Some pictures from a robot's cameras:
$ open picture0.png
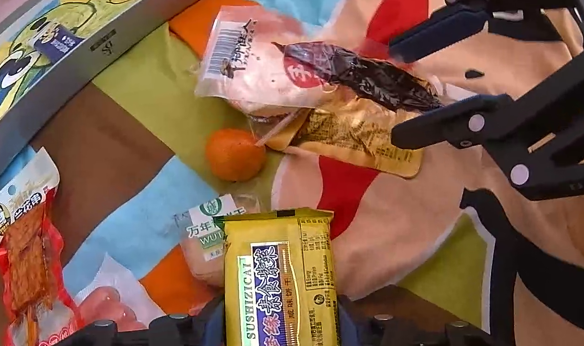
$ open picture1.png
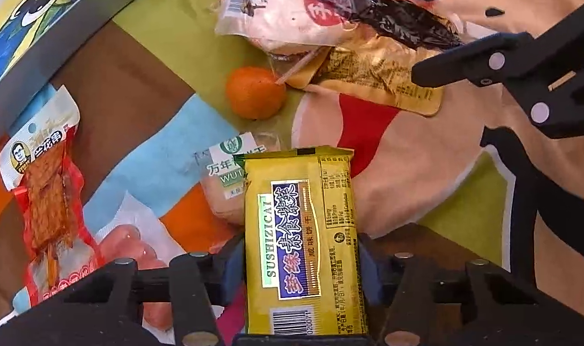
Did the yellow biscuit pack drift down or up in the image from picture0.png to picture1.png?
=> up
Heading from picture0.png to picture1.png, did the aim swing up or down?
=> down
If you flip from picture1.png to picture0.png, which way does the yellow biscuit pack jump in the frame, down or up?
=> down
